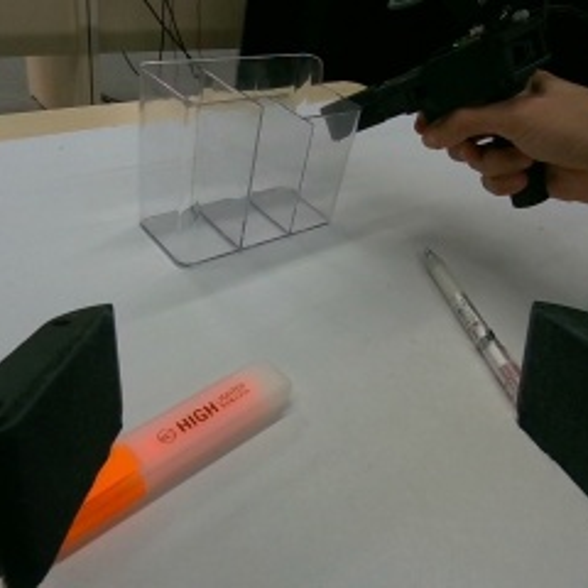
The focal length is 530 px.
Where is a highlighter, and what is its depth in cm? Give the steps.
Location: (165, 449)
Edge pixels: (145, 424), (181, 479)
Size in the image = √((181 − 145)² + (479 − 424)²) = 66 px
Actual size ≈ 2.6 cm
Distance = focal length × actual size ÷ size in the image = 530 × 2.6 ÷ 66 = 20.9 cm
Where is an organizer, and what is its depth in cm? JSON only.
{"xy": [246, 121], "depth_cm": 27.9}
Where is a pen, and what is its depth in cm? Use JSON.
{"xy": [505, 368], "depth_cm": 29.1}
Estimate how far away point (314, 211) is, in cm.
36.9
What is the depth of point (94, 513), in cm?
18.8
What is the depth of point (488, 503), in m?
0.230
